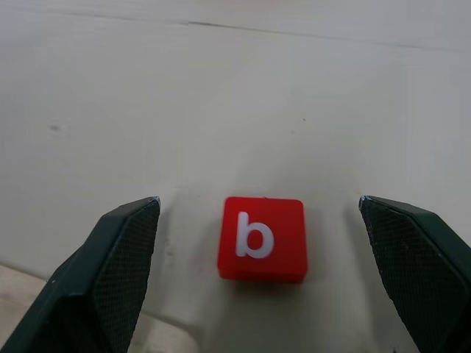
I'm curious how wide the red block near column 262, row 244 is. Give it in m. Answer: 0.028 meters
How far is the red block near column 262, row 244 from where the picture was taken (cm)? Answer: 9.5 centimeters
